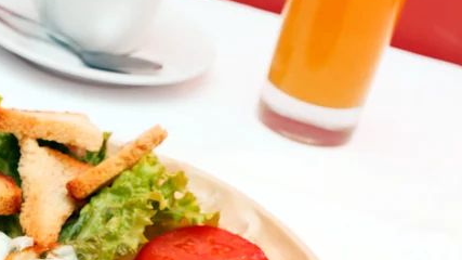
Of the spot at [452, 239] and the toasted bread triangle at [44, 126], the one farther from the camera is the spot at [452, 239].
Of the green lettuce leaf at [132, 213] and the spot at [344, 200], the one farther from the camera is the spot at [344, 200].
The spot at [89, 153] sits 607 mm from the camera.
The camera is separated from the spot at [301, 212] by 682 mm.
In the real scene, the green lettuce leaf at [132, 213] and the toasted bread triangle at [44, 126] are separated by 68 mm, point to point.
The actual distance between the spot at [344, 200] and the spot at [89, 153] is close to 195 mm.
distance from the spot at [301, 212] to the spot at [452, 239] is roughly 100 mm
